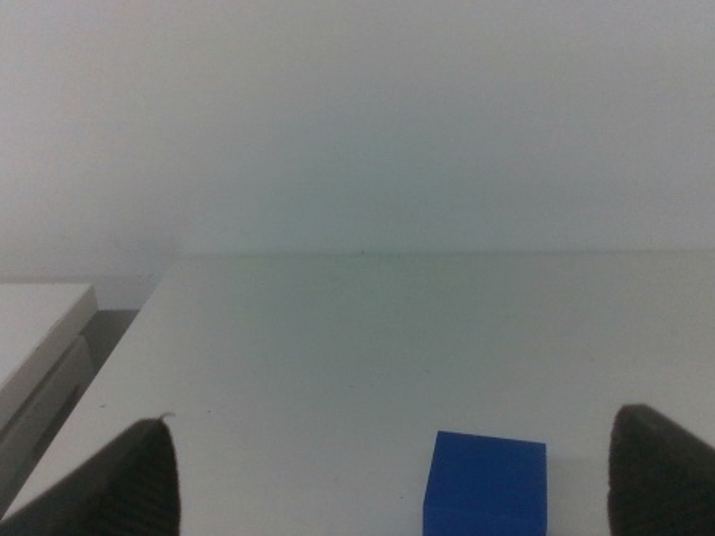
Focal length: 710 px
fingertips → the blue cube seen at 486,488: 19.3 cm
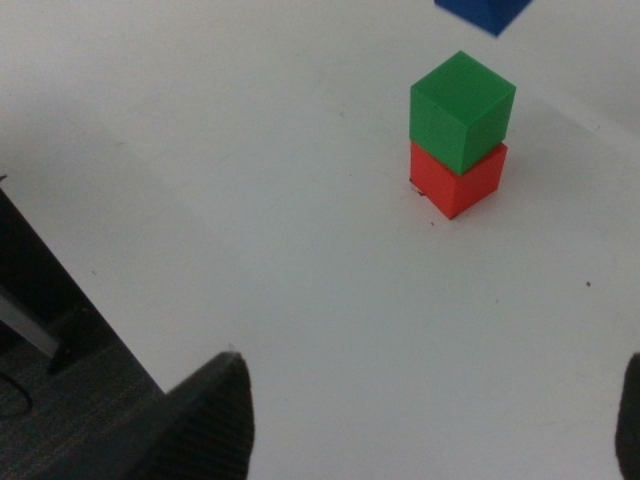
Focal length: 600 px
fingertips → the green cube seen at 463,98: 29.1 cm
